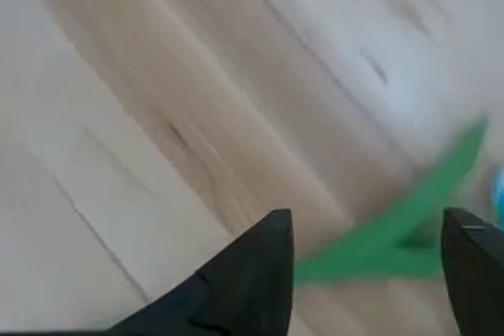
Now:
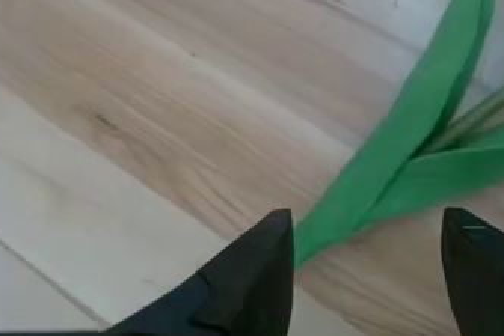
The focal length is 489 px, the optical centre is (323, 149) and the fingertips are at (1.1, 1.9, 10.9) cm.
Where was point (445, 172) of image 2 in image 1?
[407, 265]
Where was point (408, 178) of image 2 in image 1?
[385, 256]
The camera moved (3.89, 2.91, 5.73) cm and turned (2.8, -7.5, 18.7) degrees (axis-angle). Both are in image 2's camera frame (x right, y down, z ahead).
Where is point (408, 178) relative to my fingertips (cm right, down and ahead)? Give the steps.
In image 1: (385, 256)
Lens distortion: small
With the camera's turn undone = (385, 256) rotated by (-2.8, 7.5, -18.7) degrees = (488, 247)
Disparity in x = 488 - 408 = 80 px
Pixels from centre = 488 - 323 = 165 px
Depth = (focal length * move right - pixels from centre * move ahead) / disparity = (489 * 3.89 - 165 * 5.73) / 80 = (1902.21 - 945.45) / 80 = 956.76 / 80 = 12.0 cm
Right of the camera = (x - centre x) * depth / focal length = (408 - 323) * 12.0 / 489 = 2.1 cm
Down from the camera = (y - centre y) * depth / focal length = (178 - 149) * 12.0 / 489 = 0.7 cm
From the fingertips = (right, down, depth) - fingertips = (2.1, 0.7, 12.0) - (1.1, 1.9, 10.9) = (1.0, -1.2, 1.1) cm
Between the fingers? maybe
